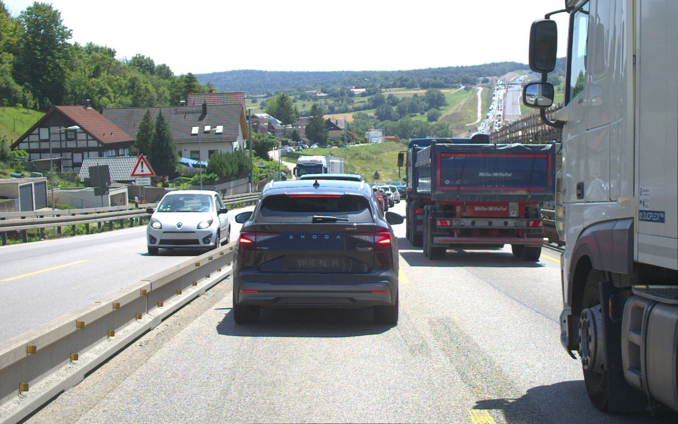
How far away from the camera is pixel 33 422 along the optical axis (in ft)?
25.5

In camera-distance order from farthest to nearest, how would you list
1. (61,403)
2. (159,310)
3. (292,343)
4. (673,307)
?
(159,310)
(292,343)
(61,403)
(673,307)

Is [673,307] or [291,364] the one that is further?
[291,364]

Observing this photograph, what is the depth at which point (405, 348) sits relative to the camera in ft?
37.9

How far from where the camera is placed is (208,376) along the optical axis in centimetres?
982

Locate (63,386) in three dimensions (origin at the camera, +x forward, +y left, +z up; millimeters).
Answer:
(8662, 1961, -1268)

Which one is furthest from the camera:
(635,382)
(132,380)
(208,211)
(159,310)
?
(208,211)

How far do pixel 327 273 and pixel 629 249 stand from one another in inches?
211

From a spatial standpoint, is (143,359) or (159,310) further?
(159,310)

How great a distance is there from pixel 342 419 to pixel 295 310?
4.47m

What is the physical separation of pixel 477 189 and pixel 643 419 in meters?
17.1

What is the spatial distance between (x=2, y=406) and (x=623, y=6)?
4631mm

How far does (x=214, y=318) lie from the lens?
14.1 metres

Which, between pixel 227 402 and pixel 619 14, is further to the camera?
pixel 227 402

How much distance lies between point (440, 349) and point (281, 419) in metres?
3.74

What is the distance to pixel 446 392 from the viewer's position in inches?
356

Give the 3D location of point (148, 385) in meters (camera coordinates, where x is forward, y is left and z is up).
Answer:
(9.35, 1.46, -1.36)

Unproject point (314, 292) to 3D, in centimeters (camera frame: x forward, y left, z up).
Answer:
(1224, 23, -85)

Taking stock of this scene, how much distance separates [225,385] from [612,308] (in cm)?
312

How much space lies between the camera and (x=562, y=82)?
28.9ft

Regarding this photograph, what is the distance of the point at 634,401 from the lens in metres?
7.23

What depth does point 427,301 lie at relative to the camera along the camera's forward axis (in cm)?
1650

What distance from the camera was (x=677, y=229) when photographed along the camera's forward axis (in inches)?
238
